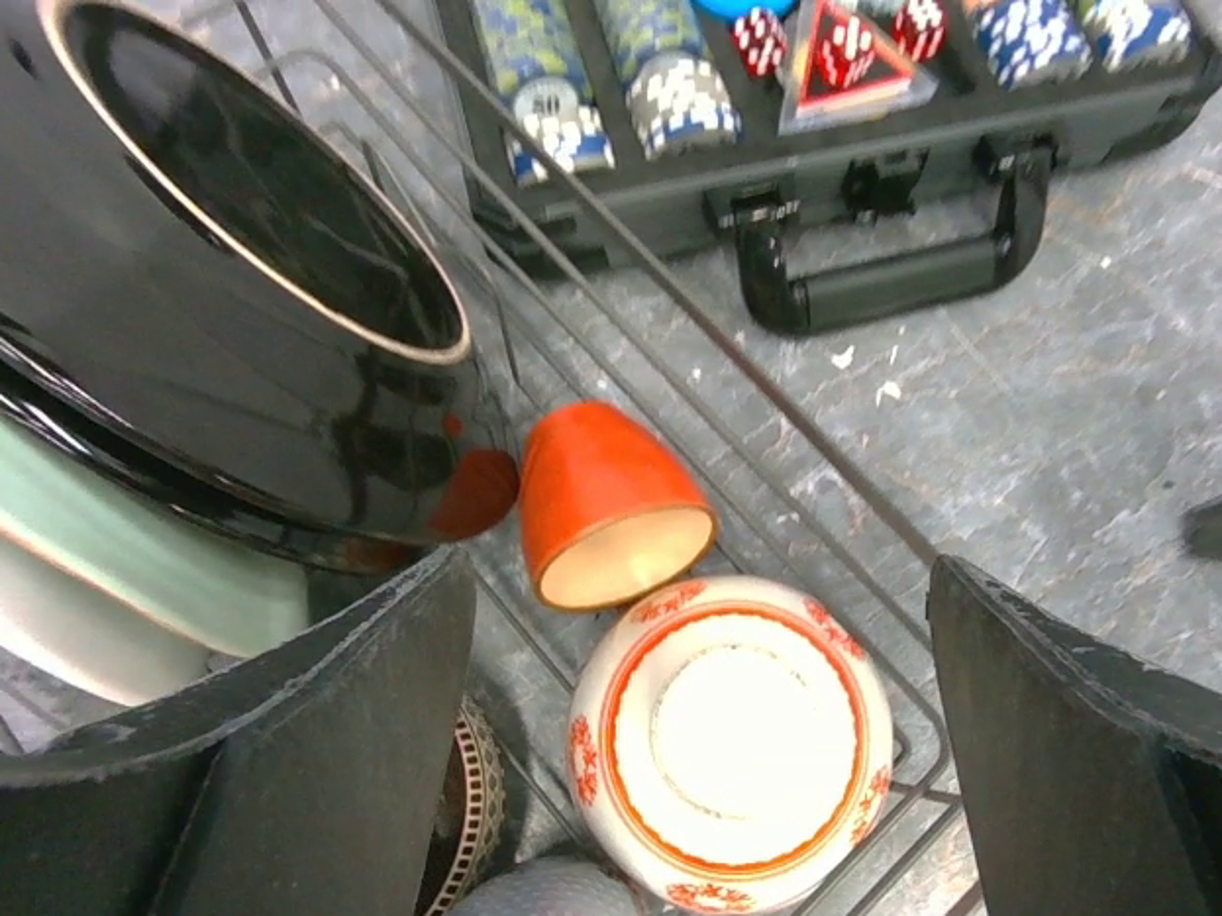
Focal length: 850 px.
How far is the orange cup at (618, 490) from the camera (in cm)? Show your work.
Real span ≈ 5.8 cm
Edge pixels: (525, 547), (676, 456)
Span in the image = √((676 − 525)² + (547 − 456)²) = 176 px
Distance from the camera = focal length × real span / span in the image = 850 × 5.8 / 176 = 28.0 cm
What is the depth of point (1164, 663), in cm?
33.8
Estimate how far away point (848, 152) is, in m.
0.337
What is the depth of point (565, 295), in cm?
37.5
